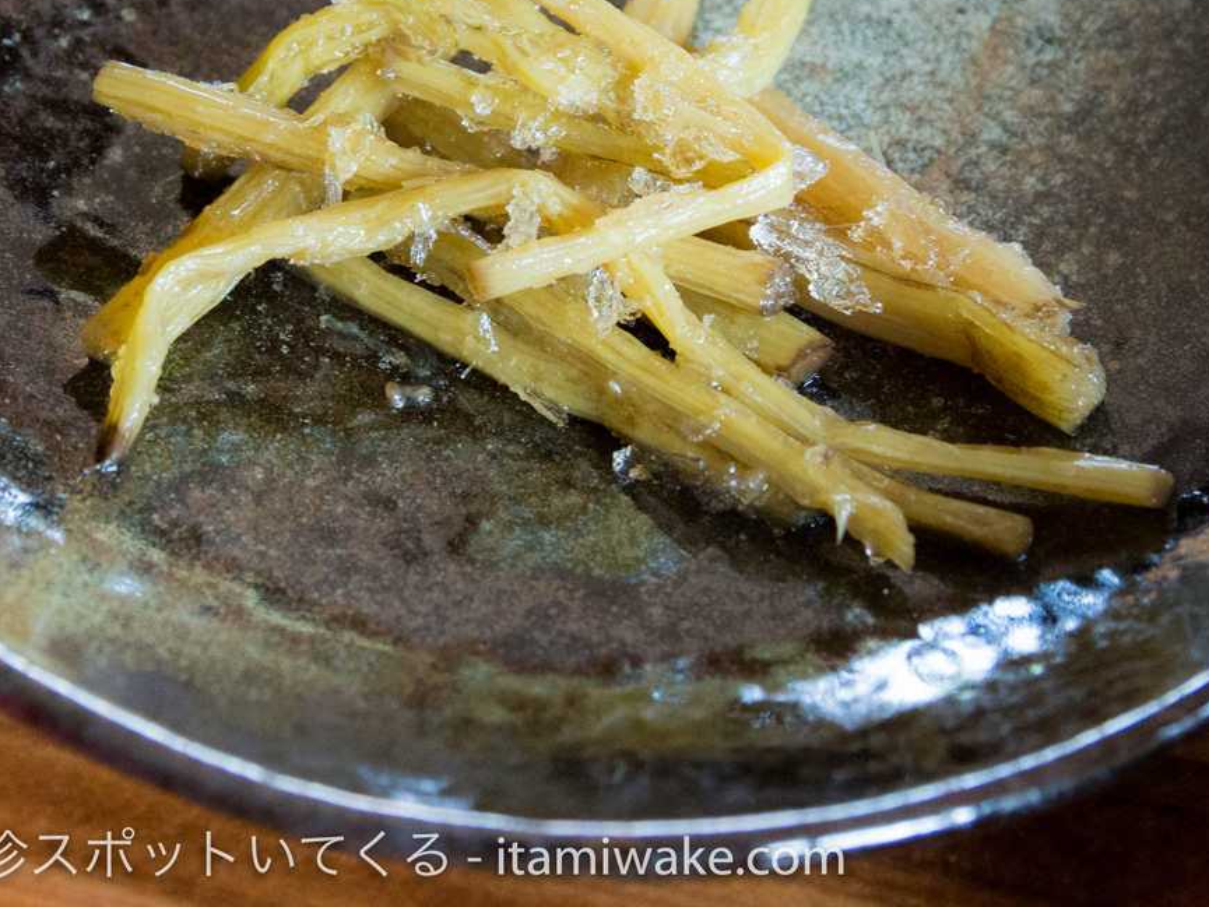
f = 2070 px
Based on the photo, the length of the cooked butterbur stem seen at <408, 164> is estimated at 59 mm.
